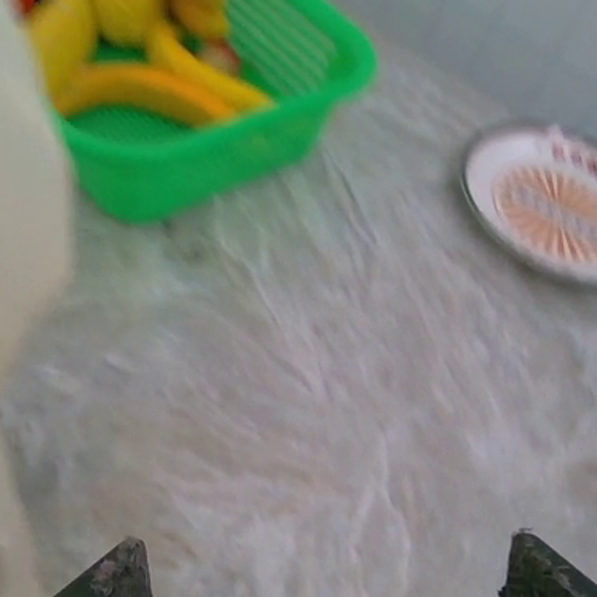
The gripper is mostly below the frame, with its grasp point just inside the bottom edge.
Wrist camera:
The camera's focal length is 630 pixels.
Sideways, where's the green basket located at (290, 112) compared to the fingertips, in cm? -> Should be 2.3 cm to the left.
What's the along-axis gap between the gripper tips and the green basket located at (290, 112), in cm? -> Approximately 39.8 cm.
